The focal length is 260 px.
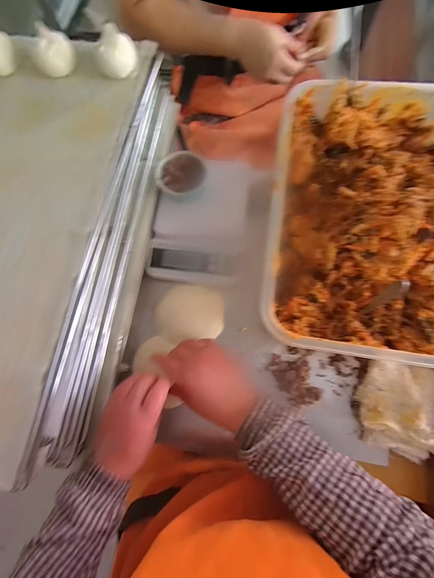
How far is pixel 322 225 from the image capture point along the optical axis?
0.357 m

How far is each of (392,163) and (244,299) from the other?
287 millimetres

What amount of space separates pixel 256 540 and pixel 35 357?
28.9 centimetres

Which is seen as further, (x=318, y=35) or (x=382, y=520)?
(x=318, y=35)

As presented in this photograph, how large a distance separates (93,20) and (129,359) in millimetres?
1761

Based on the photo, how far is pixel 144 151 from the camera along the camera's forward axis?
1.398 ft

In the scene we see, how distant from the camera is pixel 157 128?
0.438 m

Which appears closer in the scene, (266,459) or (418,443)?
(266,459)

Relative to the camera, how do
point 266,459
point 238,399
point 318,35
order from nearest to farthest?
point 266,459 → point 238,399 → point 318,35

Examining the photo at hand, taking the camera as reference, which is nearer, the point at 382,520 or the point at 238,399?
the point at 382,520

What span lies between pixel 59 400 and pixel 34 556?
0.139m

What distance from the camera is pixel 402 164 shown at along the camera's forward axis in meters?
0.364

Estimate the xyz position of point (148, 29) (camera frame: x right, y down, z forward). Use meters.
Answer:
(-0.123, -0.468, 0.469)

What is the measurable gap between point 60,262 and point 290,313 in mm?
296

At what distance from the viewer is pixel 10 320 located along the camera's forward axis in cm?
31.4

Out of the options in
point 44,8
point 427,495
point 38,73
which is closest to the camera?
point 427,495

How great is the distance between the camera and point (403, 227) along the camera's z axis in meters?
0.295

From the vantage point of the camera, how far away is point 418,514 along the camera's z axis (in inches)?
9.19

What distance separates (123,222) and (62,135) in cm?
14.6

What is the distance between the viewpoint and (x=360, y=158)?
14.96 inches

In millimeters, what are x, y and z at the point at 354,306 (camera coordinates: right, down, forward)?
(178, 22, 339)

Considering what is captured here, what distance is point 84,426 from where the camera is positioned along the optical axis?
32.6 cm

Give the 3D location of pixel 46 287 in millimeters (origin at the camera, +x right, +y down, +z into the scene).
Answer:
(-208, -2, 318)
